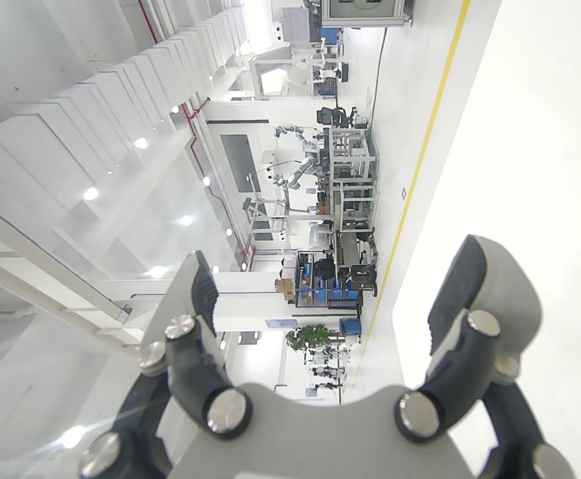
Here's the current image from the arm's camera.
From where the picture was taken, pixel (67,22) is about 4.57 meters away.
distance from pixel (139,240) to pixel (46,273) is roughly 2.44 meters
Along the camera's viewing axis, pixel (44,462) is 4.47 meters out.
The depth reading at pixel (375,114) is 4.37 meters.
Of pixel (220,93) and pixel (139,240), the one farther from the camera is pixel (220,93).
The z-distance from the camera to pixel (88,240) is 4.76 meters.
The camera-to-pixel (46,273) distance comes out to 3.58 meters.
